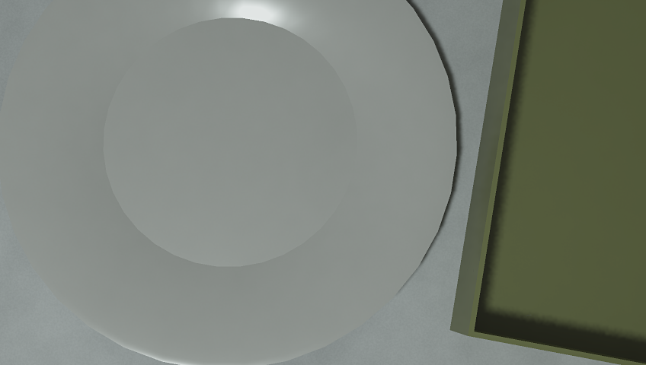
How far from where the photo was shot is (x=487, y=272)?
1.109 ft

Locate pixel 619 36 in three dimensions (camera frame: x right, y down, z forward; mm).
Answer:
(136, -67, 353)

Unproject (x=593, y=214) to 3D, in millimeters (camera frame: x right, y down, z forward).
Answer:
(121, 14, 342)

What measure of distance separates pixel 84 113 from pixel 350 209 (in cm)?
12.6

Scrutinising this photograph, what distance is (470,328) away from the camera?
29.7 centimetres

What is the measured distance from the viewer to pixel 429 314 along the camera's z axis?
0.339m

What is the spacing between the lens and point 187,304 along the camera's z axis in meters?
0.328

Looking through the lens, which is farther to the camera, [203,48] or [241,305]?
[203,48]

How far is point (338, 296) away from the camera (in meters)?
0.327

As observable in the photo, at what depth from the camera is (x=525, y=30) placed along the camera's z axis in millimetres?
353

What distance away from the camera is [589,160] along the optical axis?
0.345 metres

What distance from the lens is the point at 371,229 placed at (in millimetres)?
333

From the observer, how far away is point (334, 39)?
13.70 inches

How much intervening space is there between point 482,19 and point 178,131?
0.149m

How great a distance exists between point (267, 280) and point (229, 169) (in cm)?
5.2

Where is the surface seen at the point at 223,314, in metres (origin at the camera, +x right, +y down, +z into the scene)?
(-0.042, 0.056, 0.327)

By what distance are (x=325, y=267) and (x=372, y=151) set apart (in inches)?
2.18

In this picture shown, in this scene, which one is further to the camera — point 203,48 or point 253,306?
point 203,48

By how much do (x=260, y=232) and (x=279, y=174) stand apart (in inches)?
1.07

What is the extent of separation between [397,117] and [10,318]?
19.2 centimetres
